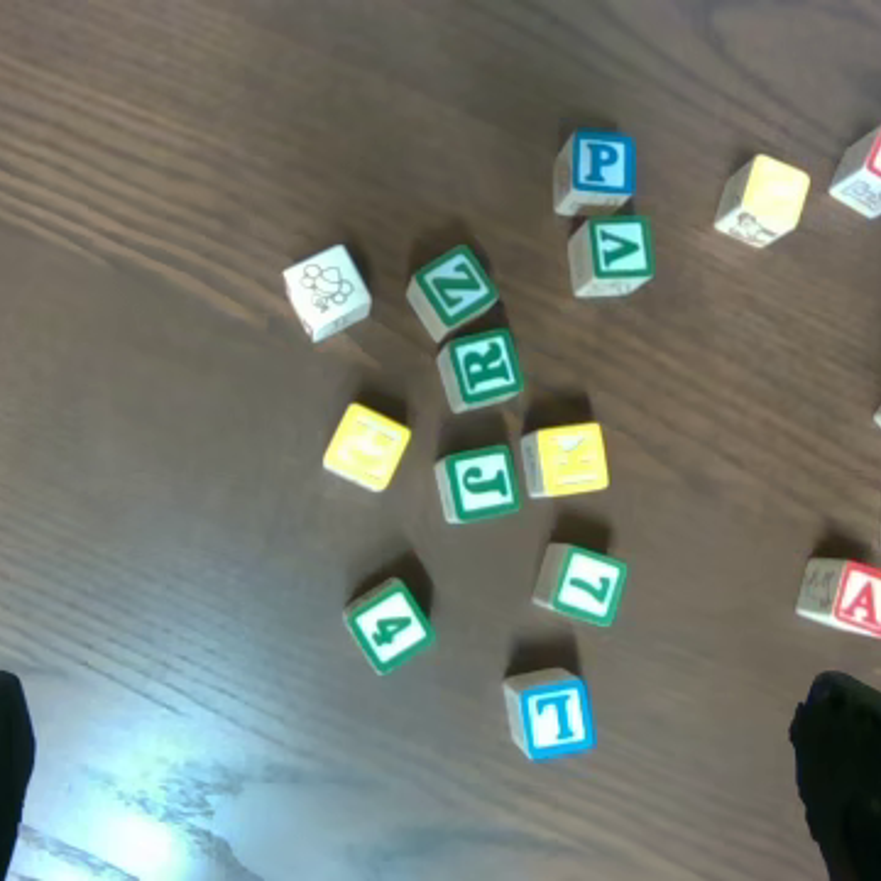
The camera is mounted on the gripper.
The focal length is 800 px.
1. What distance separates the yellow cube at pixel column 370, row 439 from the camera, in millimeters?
Approximately 351 mm
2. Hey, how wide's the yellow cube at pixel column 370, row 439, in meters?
Approximately 0.030 m
